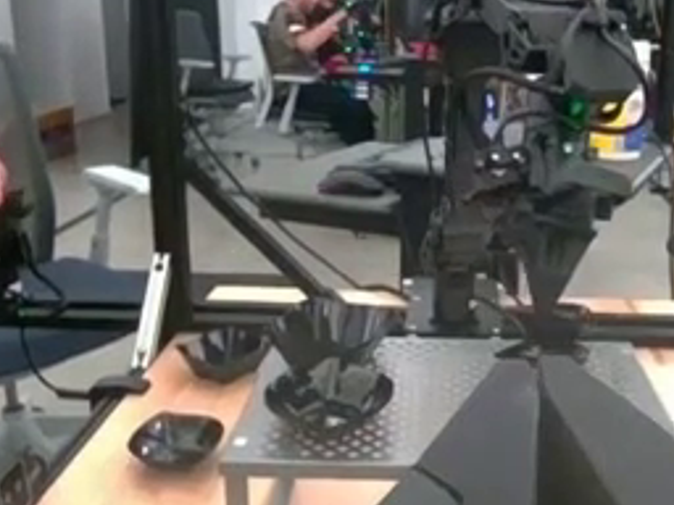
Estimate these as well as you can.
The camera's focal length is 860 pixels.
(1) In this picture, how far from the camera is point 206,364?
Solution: 989 millimetres
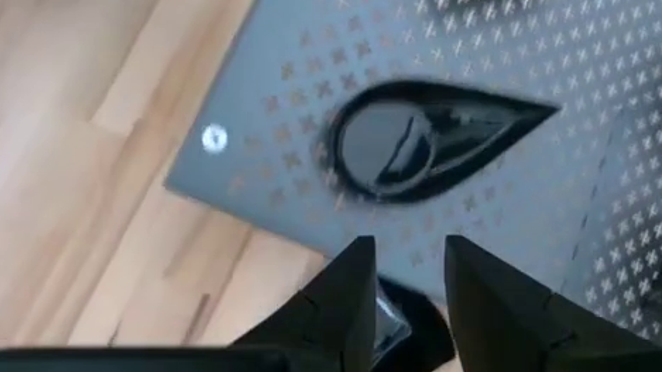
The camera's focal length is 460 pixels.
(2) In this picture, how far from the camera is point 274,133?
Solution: 181 millimetres
